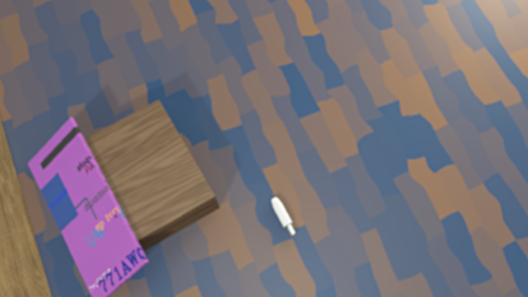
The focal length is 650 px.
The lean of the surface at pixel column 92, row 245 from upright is 55 degrees.
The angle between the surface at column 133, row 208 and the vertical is 90 degrees.
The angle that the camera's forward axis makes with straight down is 21 degrees.
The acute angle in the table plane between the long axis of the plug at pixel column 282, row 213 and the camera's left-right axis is 63 degrees.
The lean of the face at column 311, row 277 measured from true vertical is 90 degrees.
